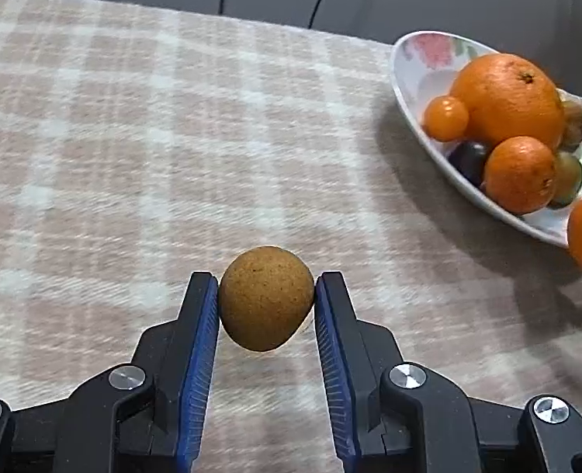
The checked cloth at pixel [29, 192] is at a depth of 166 millimetres.
Along the camera's viewing axis, the small brown kiwi at pixel [265, 298] is 112 millimetres out.
Taking depth into account, point [222, 189] and point [267, 201] are 20 millimetres apart.
The range from the camera to point [257, 234] is 193 millimetres.
Measured from the camera, point [526, 467] is 67 millimetres away.
A straight line from the small brown kiwi at pixel [265, 298] to the checked cloth at pixel [29, 192] would be 114 millimetres long.
The z-distance from the camera to point [267, 201] is 204 millimetres.
In this image, the depth of point [538, 1] is roughly 510 millimetres.
